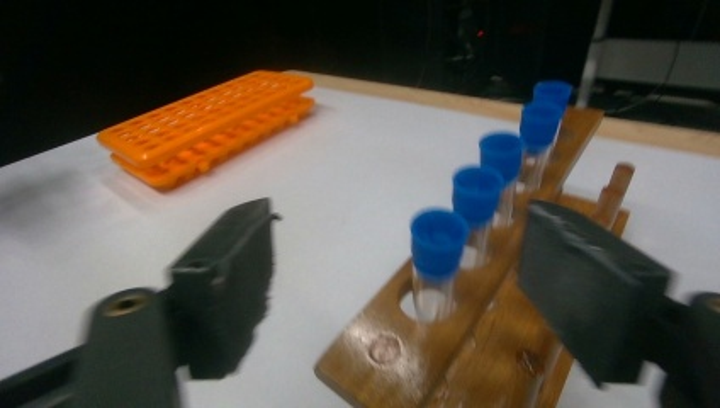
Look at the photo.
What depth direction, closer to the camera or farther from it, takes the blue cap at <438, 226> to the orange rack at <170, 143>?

farther

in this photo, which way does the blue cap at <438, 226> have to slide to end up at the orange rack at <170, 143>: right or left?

left

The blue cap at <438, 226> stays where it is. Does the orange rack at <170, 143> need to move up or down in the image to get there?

down

